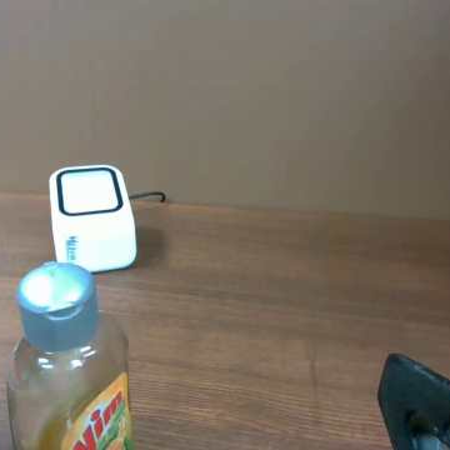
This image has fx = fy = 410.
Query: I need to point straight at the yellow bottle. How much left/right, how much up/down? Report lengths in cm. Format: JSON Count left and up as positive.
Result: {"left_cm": 4.7, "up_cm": -5.4}
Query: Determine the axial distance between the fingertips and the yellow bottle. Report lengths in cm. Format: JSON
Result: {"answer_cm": 5.0}
